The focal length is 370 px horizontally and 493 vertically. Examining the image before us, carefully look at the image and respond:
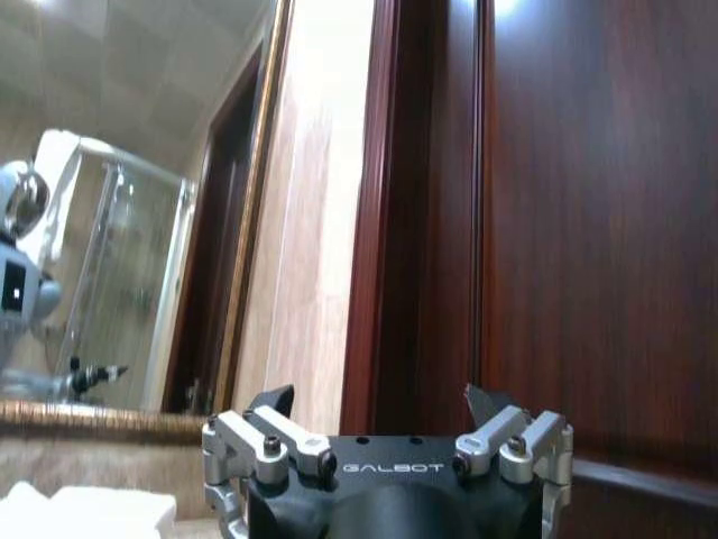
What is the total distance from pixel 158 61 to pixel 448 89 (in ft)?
5.24

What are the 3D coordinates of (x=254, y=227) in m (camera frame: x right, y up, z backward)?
(-0.263, 0.088, -0.877)

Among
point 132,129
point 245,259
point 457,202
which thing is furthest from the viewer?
point 132,129

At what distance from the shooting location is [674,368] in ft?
1.17

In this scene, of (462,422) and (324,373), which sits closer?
(462,422)

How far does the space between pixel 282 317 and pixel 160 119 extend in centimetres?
154.2

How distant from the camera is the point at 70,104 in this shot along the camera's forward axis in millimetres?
1715

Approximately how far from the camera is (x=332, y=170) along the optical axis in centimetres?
84.6

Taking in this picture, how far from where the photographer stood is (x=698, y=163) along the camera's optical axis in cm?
37.9

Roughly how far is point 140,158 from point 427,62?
1593 mm

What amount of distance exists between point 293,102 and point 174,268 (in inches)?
43.72

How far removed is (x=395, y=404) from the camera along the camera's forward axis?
1.956 ft

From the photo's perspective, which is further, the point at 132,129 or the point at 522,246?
the point at 132,129

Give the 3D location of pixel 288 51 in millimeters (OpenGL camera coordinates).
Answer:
(-213, 483, -1040)

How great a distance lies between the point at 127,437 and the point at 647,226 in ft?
2.86

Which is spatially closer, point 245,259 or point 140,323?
point 245,259

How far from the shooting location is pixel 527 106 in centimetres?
56.0

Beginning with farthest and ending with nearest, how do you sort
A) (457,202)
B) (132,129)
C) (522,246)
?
(132,129) → (457,202) → (522,246)

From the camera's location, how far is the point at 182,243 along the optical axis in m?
1.86

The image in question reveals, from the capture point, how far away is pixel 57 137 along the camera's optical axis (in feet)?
5.50

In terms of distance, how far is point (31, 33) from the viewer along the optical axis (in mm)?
1615

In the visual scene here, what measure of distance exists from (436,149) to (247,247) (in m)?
0.46

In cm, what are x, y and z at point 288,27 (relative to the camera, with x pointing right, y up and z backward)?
(-21.2, 53.1, -103.4)
